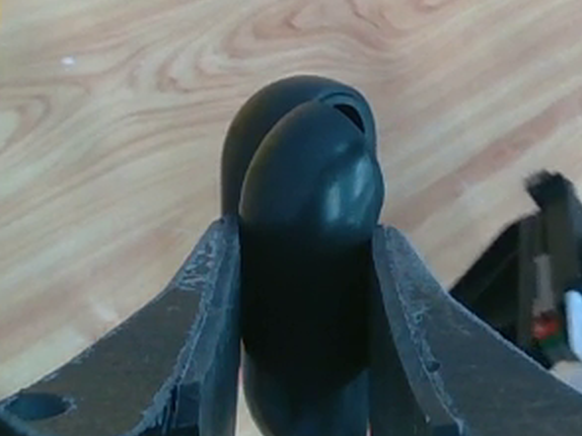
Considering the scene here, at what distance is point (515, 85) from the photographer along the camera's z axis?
0.47 meters

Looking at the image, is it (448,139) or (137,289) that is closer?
(137,289)

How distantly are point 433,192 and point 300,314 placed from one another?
1.006 ft

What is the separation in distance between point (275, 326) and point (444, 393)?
0.190 feet

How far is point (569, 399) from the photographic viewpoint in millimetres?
80

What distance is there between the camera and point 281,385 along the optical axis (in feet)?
0.46

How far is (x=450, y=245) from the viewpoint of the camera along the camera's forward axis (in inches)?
17.01

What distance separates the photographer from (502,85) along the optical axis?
46.9 centimetres

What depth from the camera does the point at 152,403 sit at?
7.7 cm

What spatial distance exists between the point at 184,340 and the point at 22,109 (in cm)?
26.8

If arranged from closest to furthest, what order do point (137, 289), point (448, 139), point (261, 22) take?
point (137, 289) → point (261, 22) → point (448, 139)

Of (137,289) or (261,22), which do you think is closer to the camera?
(137,289)

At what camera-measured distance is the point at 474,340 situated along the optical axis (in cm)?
9.5

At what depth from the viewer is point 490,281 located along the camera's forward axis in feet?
1.15

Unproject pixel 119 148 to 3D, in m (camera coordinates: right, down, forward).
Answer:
(-0.071, -0.029, 0.355)

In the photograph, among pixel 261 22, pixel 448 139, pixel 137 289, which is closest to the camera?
pixel 137 289

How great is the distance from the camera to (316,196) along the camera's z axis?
130mm

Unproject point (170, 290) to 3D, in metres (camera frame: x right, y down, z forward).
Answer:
(-0.015, 0.009, 0.112)

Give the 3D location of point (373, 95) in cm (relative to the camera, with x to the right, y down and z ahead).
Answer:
(4.2, -6.2, 42.4)

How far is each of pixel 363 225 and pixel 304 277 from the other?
0.01 m

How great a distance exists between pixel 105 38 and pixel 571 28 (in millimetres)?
290

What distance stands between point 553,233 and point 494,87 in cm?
18.2
